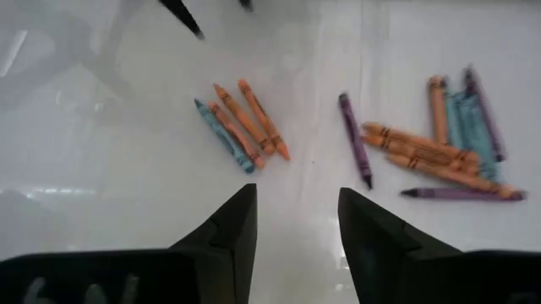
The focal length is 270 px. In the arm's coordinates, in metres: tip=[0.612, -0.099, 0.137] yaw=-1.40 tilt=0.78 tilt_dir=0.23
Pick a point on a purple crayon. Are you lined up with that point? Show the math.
Purple crayon: at (356, 140)
Where the gripper would land if lowered vertically: (293, 236)
Error right in the picture ≈ 0.056 m
Error up in the picture ≈ 0.079 m
Picture right, in the arm's axes = (cos(yaw), sin(yaw)) = (cos(-1.40), sin(-1.40)) = (0.170, -0.985)
Picture up, in the arm's axes = (-sin(yaw), cos(yaw)) = (0.985, 0.170)
Move = error right × picture right + error up × picture up = 0.056 × (0.170, -0.985) + 0.079 × (0.985, 0.170) = (0.087, -0.042) m
Target = tip + move = (0.612, -0.099) + (0.087, -0.042) = (0.699, -0.141) m
Distance to move = √(0.087² + (-0.042)²) = 0.097 m
Lined up (within 0.02 m)? 0.097 ≥ 0.02, so no
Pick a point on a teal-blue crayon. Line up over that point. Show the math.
Teal-blue crayon: at (476, 134)
Where the gripper would land if lowered vertically: (293, 236)
Error right in the picture ≈ 0.154 m
Error up in the picture ≈ 0.078 m
Picture right, in the arm's axes = (cos(yaw), sin(yaw)) = (cos(-1.40), sin(-1.40)) = (0.170, -0.985)
Picture up, in the arm's axes = (-sin(yaw), cos(yaw)) = (0.985, 0.170)
Move = error right × picture right + error up × picture up = 0.154 × (0.170, -0.985) + 0.078 × (0.985, 0.170) = (0.103, -0.138) m
Target = tip + move = (0.612, -0.099) + (0.103, -0.138) = (0.715, -0.237) m
Distance to move = √(0.103² + (-0.138)²) = 0.172 m
Already lined up (within 0.02 m)? 0.172 ≥ 0.02, so no
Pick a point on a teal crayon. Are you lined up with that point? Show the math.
Teal crayon: at (245, 163)
Where the gripper would land if lowered vertically: (293, 236)
Error right in the picture ≈ -0.039 m
Error up in the picture ≈ 0.060 m
Picture right, in the arm's axes = (cos(yaw), sin(yaw)) = (cos(-1.40), sin(-1.40)) = (0.170, -0.985)
Picture up, in the arm's axes = (-sin(yaw), cos(yaw)) = (0.985, 0.170)
Move = error right × picture right + error up × picture up = -0.039 × (0.170, -0.985) + 0.060 × (0.985, 0.170) = (0.052, 0.049) m
Target = tip + move = (0.612, -0.099) + (0.052, 0.049) = (0.664, -0.050) m
Distance to move = √(0.052² + 0.049²) = 0.071 m
Lined up (within 0.02 m)? 0.071 ≥ 0.02, so no
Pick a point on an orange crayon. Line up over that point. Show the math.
Orange crayon: at (265, 122)
Where the gripper would land if lowered vertically: (293, 236)
Error right in the picture ≈ -0.023 m
Error up in the picture ≈ 0.098 m
Picture right, in the arm's axes = (cos(yaw), sin(yaw)) = (cos(-1.40), sin(-1.40)) = (0.170, -0.985)
Picture up, in the arm's axes = (-sin(yaw), cos(yaw)) = (0.985, 0.170)
Move = error right × picture right + error up × picture up = -0.023 × (0.170, -0.985) + 0.098 × (0.985, 0.170) = (0.093, 0.039) m
Target = tip + move = (0.612, -0.099) + (0.093, 0.039) = (0.705, -0.060) m
Distance to move = √(0.093² + 0.039²) = 0.101 m
Already lined up (within 0.02 m)? 0.101 ≥ 0.02, so no
